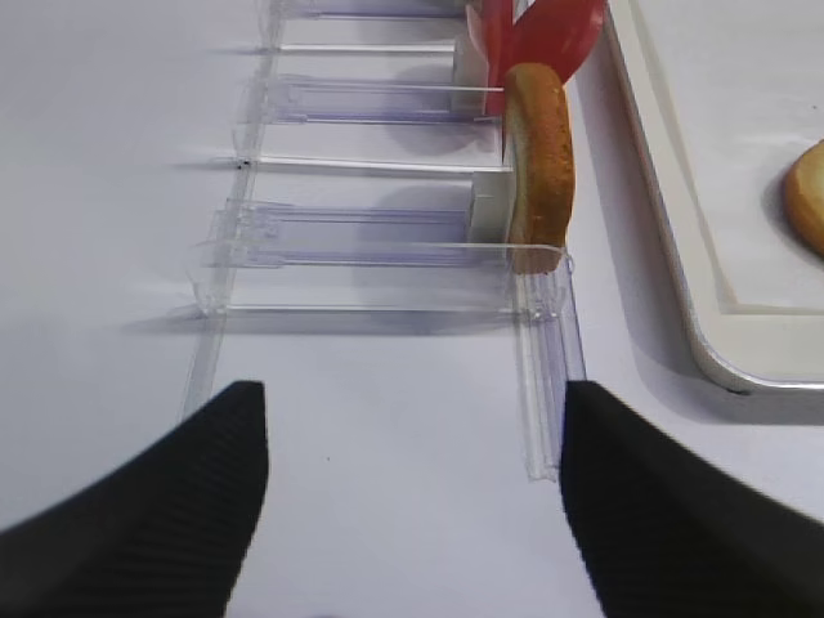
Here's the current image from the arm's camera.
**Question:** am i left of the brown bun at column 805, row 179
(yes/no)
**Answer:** Yes

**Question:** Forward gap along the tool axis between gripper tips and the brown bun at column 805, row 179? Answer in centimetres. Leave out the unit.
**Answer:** 24.4

